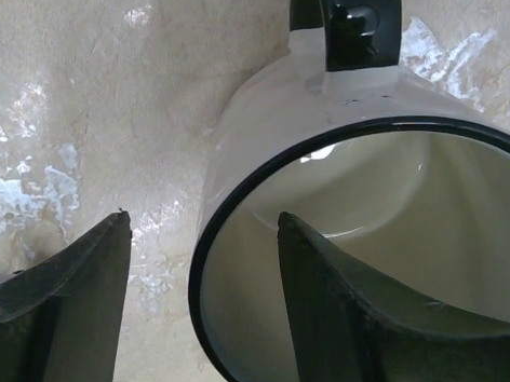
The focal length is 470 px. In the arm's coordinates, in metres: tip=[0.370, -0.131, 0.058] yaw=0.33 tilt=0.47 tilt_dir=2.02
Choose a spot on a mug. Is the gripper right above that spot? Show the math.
Mug: pixel (445, 167)
Spot straight below the gripper: (201, 249)
Gap right in the picture ≈ 0.084 m
Gap up in the picture ≈ 0.019 m
Picture right, in the arm's axes = (cos(yaw), sin(yaw)) = (cos(0.33), sin(0.33)) = (0.946, 0.324)
Picture up, in the arm's axes = (-sin(yaw), cos(yaw)) = (-0.324, 0.946)
Move = gap right × picture right + gap up × picture up = 0.084 × (0.946, 0.324) + 0.019 × (-0.324, 0.946) = (0.073, 0.045) m
Goal = tip + move = (0.370, -0.131) + (0.073, 0.045) = (0.443, -0.086) m
Length of the move = √(0.073² + 0.045²) = 0.086 m
Lined up (within 0.02 m)? 0.086 ≥ 0.02, so no
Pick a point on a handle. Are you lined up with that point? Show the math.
Handle: pixel (346, 2)
Spot straight below the gripper: (201, 249)
Gap right in the picture ≈ 0.031 m
Gap up in the picture ≈ 0.074 m
Picture right, in the arm's axes = (cos(yaw), sin(yaw)) = (cos(0.33), sin(0.33)) = (0.946, 0.324)
Picture up, in the arm's axes = (-sin(yaw), cos(yaw)) = (-0.324, 0.946)
Move = gap right × picture right + gap up × picture up = 0.031 × (0.946, 0.324) + 0.074 × (-0.324, 0.946) = (0.005, 0.080) m
Goal = tip + move = (0.370, -0.131) + (0.005, 0.080) = (0.375, -0.051) m
Length of the move = √(0.005² + 0.080²) = 0.080 m
Lined up (within 0.02 m)? 0.080 ≥ 0.02, so no
